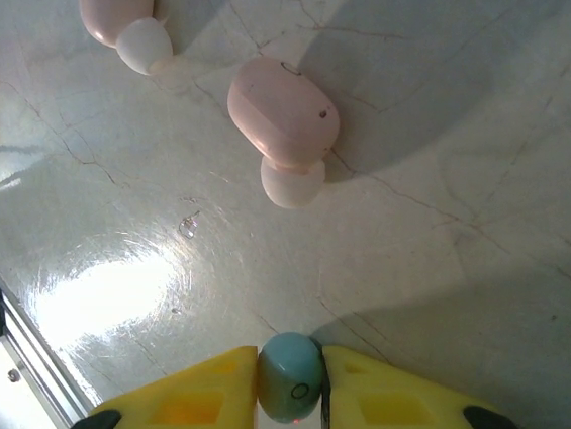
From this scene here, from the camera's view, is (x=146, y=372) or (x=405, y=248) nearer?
(x=405, y=248)

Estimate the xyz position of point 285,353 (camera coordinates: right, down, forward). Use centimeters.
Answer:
(0.0, 3.0, 8.6)

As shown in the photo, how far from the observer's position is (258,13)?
0.253 feet

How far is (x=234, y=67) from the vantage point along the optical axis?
85mm

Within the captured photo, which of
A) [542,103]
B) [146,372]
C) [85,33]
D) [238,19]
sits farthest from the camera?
[146,372]

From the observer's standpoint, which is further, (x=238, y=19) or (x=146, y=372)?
(x=146, y=372)

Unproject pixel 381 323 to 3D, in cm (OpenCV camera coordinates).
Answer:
(1.9, 2.2, 8.0)

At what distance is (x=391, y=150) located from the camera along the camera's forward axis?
0.068m

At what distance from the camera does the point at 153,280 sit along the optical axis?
134 mm

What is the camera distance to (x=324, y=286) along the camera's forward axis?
3.42 inches

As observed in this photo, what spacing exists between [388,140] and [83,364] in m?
0.207

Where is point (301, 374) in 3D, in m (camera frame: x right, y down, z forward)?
(0.003, 0.034, 0.084)

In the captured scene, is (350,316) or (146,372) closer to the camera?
(350,316)

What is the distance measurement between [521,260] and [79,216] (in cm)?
15.1

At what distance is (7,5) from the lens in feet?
0.462

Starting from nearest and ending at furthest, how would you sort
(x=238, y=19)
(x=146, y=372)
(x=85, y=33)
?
(x=238, y=19), (x=85, y=33), (x=146, y=372)

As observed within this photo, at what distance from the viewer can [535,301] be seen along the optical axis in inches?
2.40

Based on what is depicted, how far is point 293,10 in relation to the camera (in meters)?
0.072

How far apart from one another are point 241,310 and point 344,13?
0.249 ft

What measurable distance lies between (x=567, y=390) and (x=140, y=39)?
0.105m

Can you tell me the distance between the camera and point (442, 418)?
61 mm

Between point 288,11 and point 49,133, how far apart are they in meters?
0.119

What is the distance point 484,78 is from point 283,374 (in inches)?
2.62
